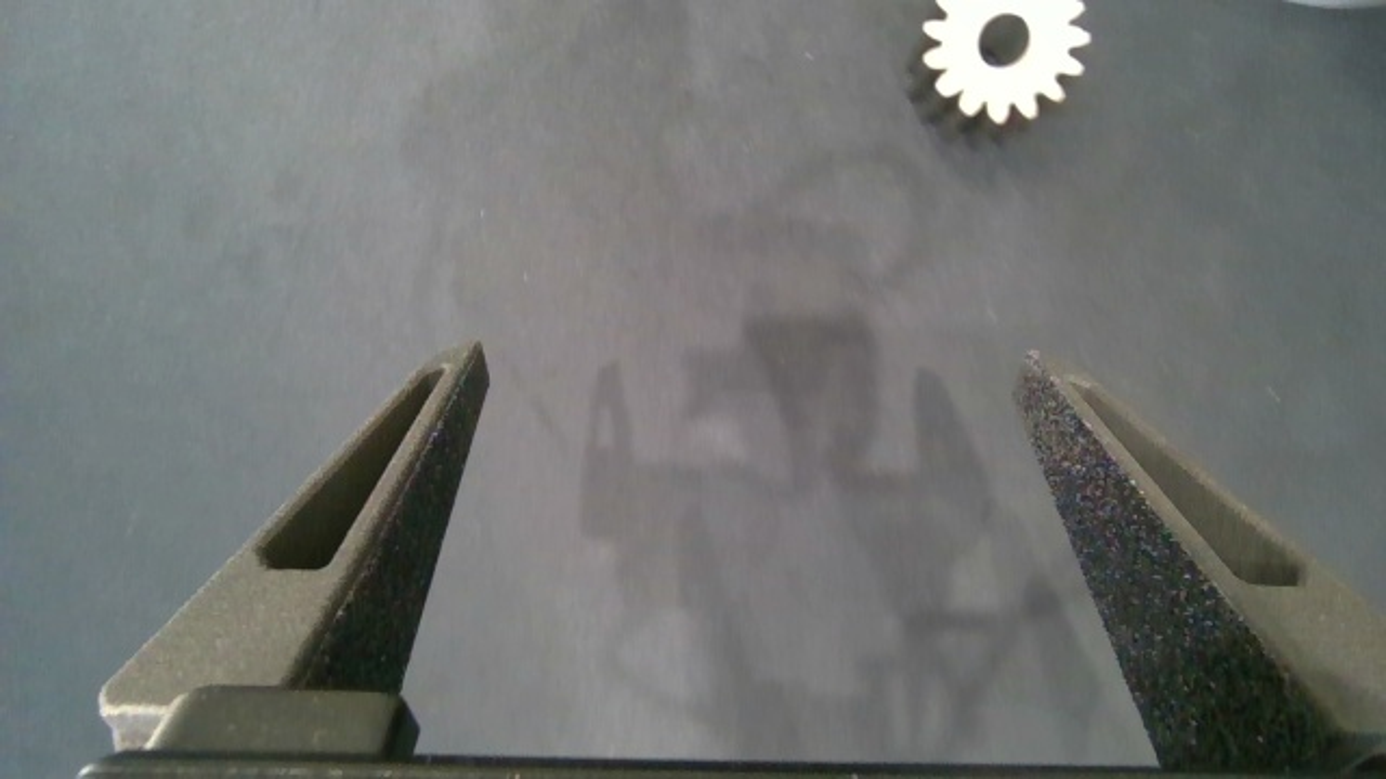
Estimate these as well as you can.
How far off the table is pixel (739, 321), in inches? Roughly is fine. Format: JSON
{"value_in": 0}
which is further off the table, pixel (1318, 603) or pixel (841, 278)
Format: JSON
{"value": "pixel (1318, 603)"}
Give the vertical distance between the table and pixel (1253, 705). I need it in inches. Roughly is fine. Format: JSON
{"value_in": 6}
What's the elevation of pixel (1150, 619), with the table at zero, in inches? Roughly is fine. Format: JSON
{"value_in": 5}
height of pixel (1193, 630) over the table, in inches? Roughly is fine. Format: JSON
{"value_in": 6}
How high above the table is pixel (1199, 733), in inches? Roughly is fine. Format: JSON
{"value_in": 6}
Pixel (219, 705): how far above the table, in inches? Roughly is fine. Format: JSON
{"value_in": 7}
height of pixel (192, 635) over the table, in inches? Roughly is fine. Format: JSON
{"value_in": 7}
